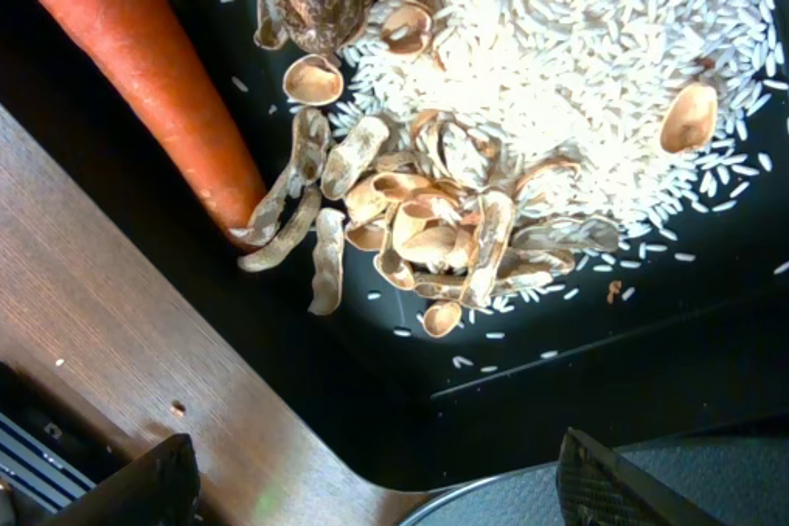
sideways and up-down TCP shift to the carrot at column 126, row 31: left by 2.6 inches, then up by 2.9 inches
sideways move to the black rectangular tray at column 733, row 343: right by 4.6 inches
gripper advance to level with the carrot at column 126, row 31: 3.0 inches
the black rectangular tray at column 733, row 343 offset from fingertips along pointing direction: 2.7 inches
